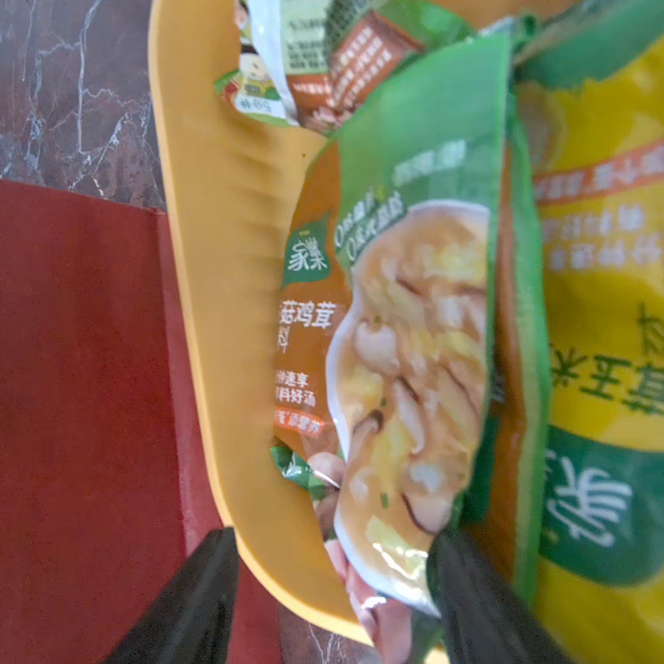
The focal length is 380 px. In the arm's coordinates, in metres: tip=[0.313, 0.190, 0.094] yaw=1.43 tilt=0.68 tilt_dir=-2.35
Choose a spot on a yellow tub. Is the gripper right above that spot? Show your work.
Yellow tub: at (234, 163)
Going straight down, the gripper lands at: (362, 518)
Error right in the image ≈ -0.089 m
Error up in the image ≈ 0.115 m
Image right, in the arm's axes = (cos(yaw), sin(yaw)) = (cos(1.43), sin(1.43)) = (0.140, 0.990)
Image up, in the arm's axes = (-sin(yaw), cos(yaw)) = (-0.990, 0.140)
Move = error right * image right + error up * image up = -0.089 * (0.140, 0.990) + 0.115 * (-0.990, 0.140) = (-0.126, -0.072) m
New position = tip + move = (0.313, 0.190) + (-0.126, -0.072) = (0.187, 0.118) m
Distance to move = sqrt((-0.126)^2 + (-0.072)^2) = 0.145 m
Lined up (within 0.02 m)? 0.145 >= 0.02, so no
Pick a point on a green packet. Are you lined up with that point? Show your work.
Green packet: at (411, 354)
Going straight down, the gripper lands at: (362, 518)
Error right in the image ≈ 0.011 m
Error up in the image ≈ 0.043 m
Image right, in the arm's axes = (cos(yaw), sin(yaw)) = (cos(1.43), sin(1.43)) = (0.140, 0.990)
Image up, in the arm's axes = (-sin(yaw), cos(yaw)) = (-0.990, 0.140)
Move = error right * image right + error up * image up = 0.011 * (0.140, 0.990) + 0.043 * (-0.990, 0.140) = (-0.041, 0.017) m
New position = tip + move = (0.313, 0.190) + (-0.041, 0.017) = (0.272, 0.207) m
Distance to move = sqrt((-0.041)^2 + 0.017^2) = 0.044 m
Lined up (within 0.02 m)? 0.044 >= 0.02, so no
